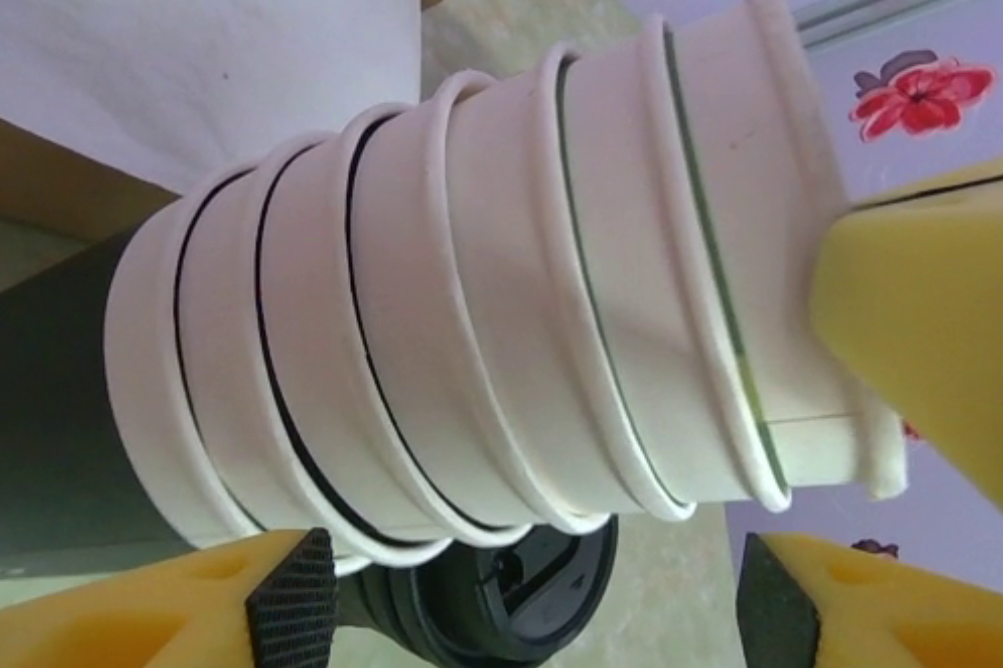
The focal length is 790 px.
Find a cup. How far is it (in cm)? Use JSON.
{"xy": [536, 332], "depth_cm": 10.9}
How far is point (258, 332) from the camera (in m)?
0.126
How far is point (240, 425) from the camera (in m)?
0.129
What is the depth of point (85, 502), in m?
0.145
